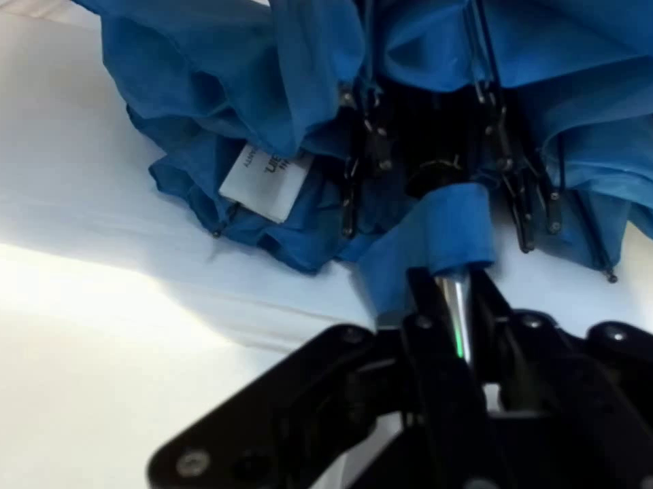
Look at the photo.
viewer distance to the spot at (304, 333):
19.4 centimetres
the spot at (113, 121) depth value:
27.2 centimetres
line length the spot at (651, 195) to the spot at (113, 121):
25.4 centimetres
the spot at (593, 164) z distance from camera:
16.8 centimetres
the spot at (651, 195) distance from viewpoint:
17.4 centimetres
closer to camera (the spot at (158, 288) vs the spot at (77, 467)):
the spot at (77, 467)
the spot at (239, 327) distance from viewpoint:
19.4 centimetres
